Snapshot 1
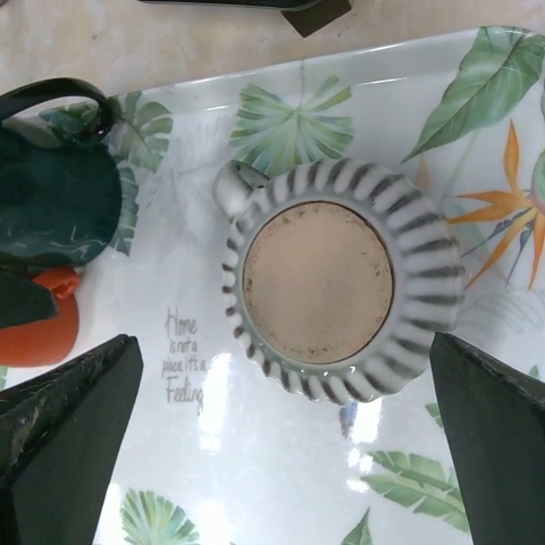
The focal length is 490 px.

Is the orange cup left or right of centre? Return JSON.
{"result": "left"}
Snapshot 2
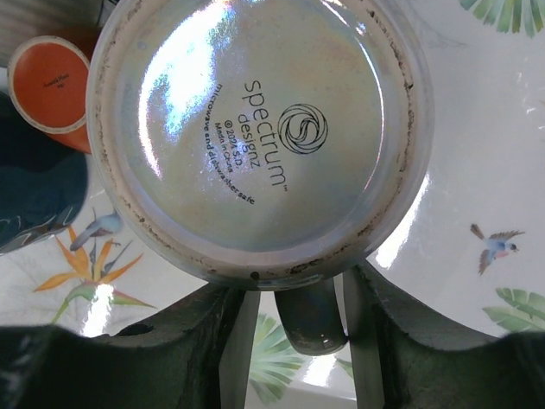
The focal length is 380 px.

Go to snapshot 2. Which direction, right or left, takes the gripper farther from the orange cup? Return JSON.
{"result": "right"}
